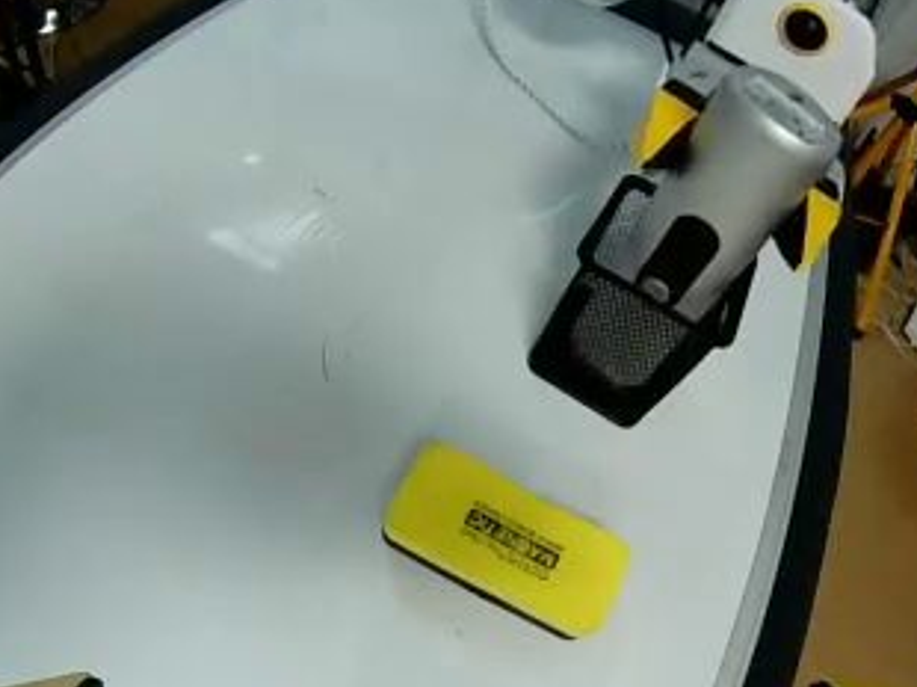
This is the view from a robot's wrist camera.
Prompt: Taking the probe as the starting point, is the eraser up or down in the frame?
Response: down

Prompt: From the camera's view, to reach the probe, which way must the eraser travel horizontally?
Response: right

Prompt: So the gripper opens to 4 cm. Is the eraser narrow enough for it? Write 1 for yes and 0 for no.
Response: 0

